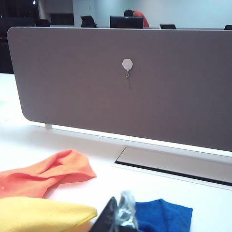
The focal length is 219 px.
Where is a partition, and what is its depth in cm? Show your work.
Location: (175, 91)
Opposite edges: (148, 138), (150, 30)
Span in pixels = √((150 − 148)² + (138 − 30)²) = 108 px
Physical span ≈ 31.9 cm
Distance from the camera = focal length × physical span / span in pixels = 219 × 31.9 / 108 = 64.7 cm
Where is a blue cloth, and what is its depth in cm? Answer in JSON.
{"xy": [164, 214], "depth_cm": 43.3}
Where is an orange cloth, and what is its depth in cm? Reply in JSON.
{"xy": [40, 176], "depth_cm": 51.3}
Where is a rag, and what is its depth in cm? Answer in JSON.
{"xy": [36, 212], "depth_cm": 35.9}
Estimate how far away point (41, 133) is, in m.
0.777
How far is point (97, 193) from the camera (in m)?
0.500
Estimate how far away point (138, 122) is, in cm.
68.7
